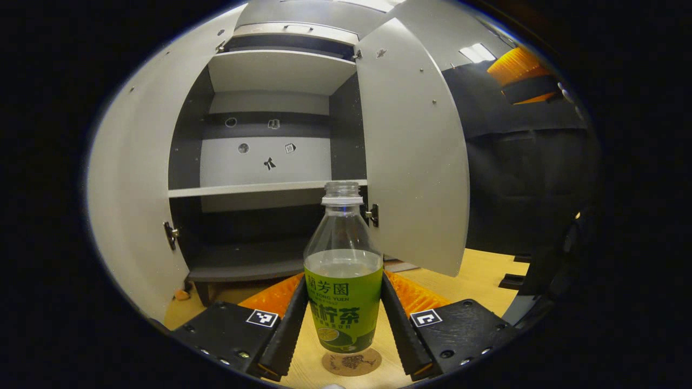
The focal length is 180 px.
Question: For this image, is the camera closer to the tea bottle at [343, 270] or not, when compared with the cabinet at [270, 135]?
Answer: yes

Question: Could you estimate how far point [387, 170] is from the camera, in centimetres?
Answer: roughly 38.8 centimetres

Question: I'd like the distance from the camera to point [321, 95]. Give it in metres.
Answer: roughly 0.658 metres

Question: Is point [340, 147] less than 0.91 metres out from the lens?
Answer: yes

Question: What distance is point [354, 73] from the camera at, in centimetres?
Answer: roughly 48.3 centimetres

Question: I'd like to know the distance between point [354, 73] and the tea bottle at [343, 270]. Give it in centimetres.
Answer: roughly 68.2 centimetres

